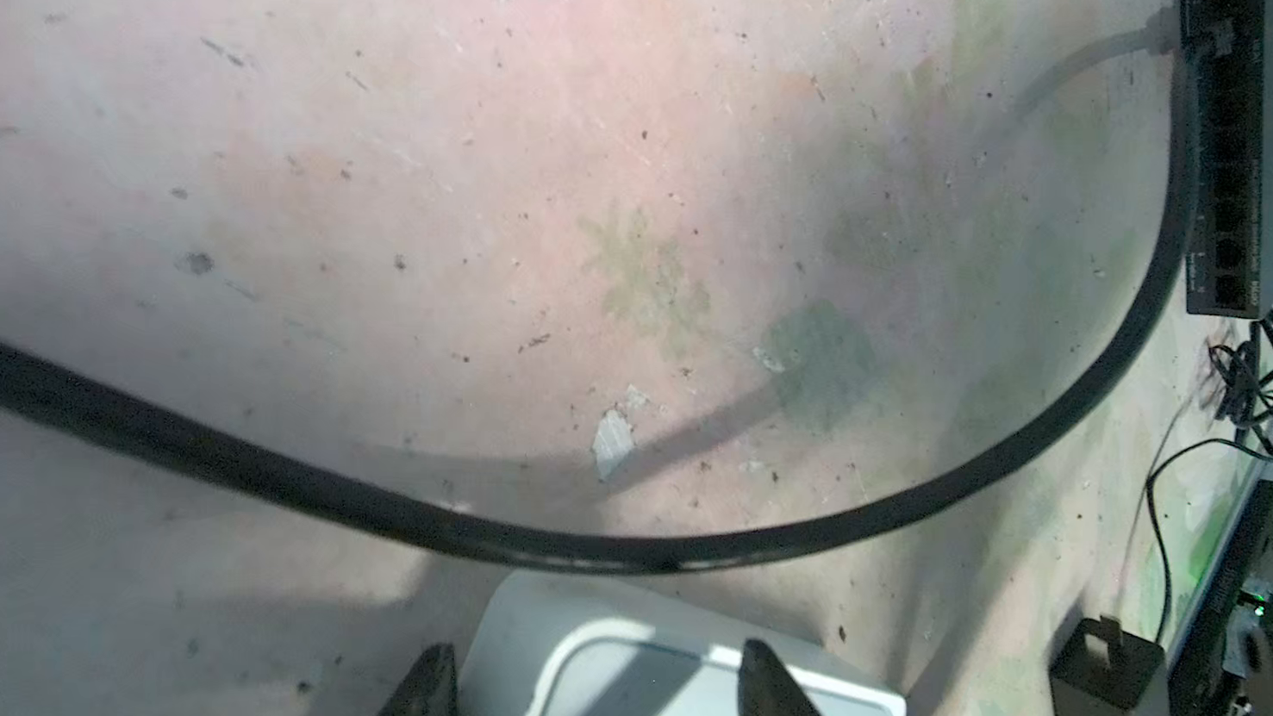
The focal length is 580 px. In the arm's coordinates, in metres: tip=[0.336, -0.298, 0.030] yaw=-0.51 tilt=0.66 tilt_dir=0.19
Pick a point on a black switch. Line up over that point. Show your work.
Black switch: pixel (1254, 127)
Spot straight below the gripper: (587, 667)
Offset right in the picture ≈ 0.322 m
Offset up in the picture ≈ 0.123 m
Picture right, in the arm's axes = (cos(yaw), sin(yaw)) = (cos(-0.51), sin(-0.51)) = (0.873, -0.488)
Picture up, in the arm's axes = (-sin(yaw), cos(yaw)) = (0.488, 0.873)
Move = offset right × picture right + offset up × picture up = 0.322 × (0.873, -0.488) + 0.123 × (0.488, 0.873) = (0.341, -0.050) m
Goal = tip + move = (0.336, -0.298) + (0.341, -0.050) = (0.677, -0.348) m
Length of the move = √(0.341² + (-0.050)²) = 0.345 m
Lined up already (within 0.02 m)? 0.345 ≥ 0.02, so no
